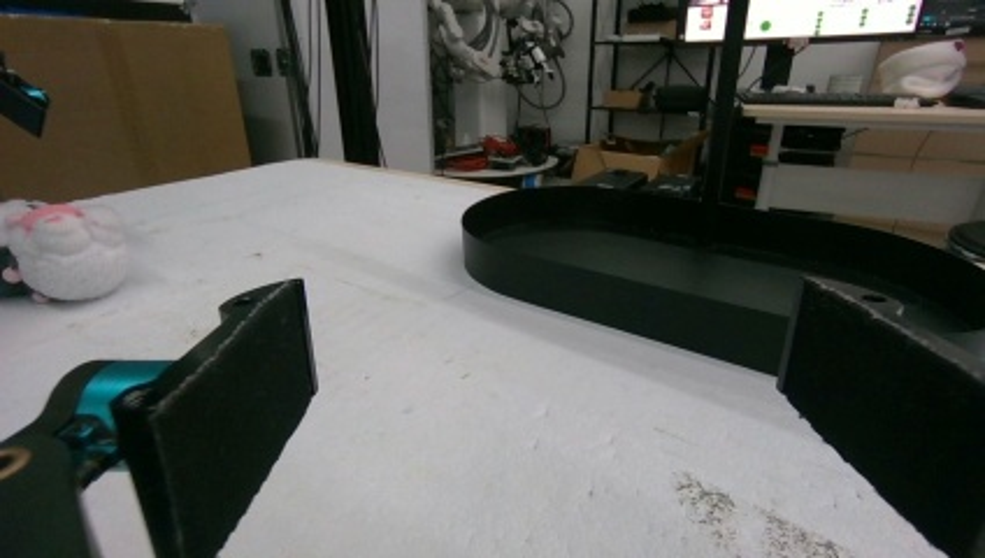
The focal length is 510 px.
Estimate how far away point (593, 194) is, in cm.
40.4
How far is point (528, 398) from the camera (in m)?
0.213
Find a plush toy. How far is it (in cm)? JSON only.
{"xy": [59, 238], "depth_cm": 27.9}
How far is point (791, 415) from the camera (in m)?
0.199
